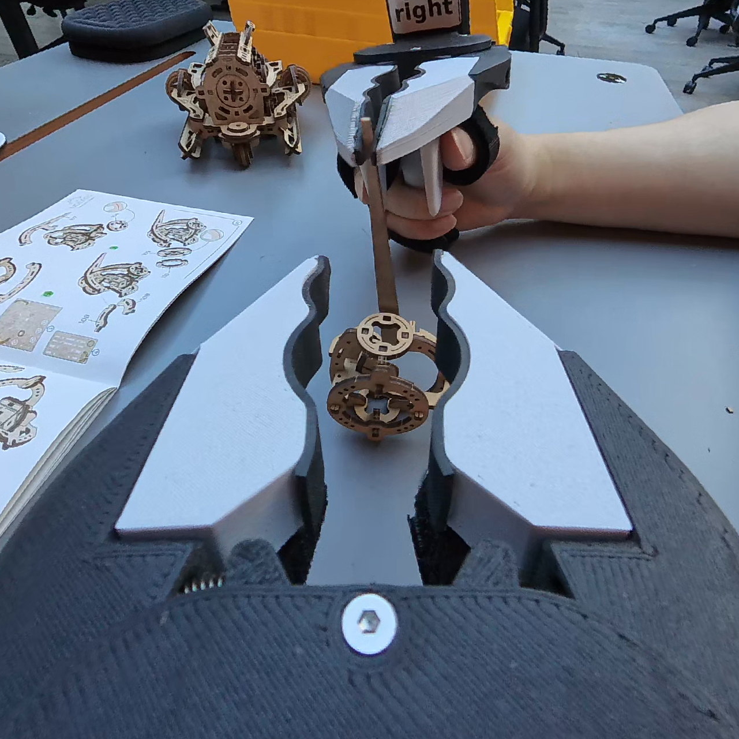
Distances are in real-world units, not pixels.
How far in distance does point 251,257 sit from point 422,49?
15.7 cm

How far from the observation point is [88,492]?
0.239 ft

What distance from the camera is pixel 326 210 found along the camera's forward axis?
32.5cm

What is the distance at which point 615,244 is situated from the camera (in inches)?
12.00

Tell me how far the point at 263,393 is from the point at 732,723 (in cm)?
7.3

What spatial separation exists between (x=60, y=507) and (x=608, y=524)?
0.252 ft

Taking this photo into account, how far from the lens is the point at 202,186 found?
0.342 m

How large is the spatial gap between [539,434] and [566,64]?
2.185ft

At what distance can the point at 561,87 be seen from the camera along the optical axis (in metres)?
0.492

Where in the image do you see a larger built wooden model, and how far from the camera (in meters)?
(237, 100), 0.332 meters

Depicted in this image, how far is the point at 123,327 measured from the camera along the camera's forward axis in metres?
0.238

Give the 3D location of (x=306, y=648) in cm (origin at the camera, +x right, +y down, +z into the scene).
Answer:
(-0.6, 2.8, 5.4)

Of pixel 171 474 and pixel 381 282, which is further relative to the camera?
pixel 381 282

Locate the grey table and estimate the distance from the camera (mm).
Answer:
(609, 316), 261 mm

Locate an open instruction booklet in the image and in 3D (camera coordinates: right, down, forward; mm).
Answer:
(57, 286), at (-171, -49, 257)

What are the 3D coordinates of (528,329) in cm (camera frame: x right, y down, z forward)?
(3.4, -1.0, 9.9)

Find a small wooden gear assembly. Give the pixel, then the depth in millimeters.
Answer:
[378, 382], 176 millimeters

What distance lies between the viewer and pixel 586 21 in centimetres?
345.1

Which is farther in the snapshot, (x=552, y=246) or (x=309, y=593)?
(x=552, y=246)

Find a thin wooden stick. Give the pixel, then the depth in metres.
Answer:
(378, 244), 0.160 metres

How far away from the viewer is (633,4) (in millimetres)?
3848

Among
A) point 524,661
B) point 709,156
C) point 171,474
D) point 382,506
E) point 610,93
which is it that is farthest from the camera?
point 610,93

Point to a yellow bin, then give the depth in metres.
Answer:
(309, 4), 0.411 metres
